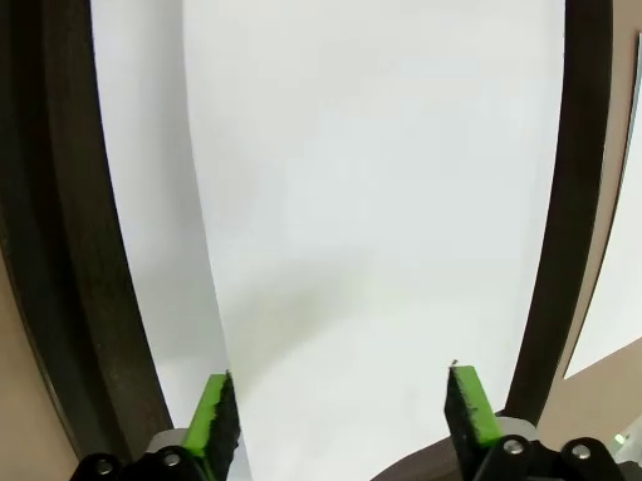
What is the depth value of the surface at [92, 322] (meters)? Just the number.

0.160

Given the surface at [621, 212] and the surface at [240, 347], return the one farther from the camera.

surface at [621, 212]

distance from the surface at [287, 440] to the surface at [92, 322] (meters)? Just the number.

0.123

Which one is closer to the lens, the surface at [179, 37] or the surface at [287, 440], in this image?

surface at [179, 37]

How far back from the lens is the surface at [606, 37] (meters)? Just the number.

0.200

